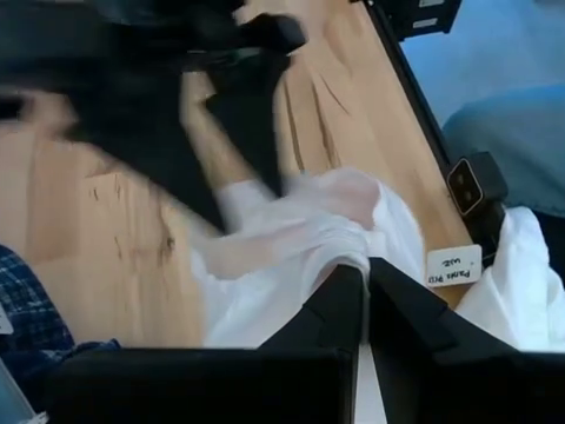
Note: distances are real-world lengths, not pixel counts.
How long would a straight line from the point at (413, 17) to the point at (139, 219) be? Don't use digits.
sixty centimetres

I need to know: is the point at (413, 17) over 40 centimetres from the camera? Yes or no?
yes

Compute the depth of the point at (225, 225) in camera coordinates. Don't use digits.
seventeen centimetres

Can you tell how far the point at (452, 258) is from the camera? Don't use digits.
thirty centimetres

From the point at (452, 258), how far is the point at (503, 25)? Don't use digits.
one hundred seventy-seven centimetres

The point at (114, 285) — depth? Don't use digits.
thirty-six centimetres

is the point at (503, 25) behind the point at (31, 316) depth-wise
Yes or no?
yes

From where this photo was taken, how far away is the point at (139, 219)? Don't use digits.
thirty-nine centimetres

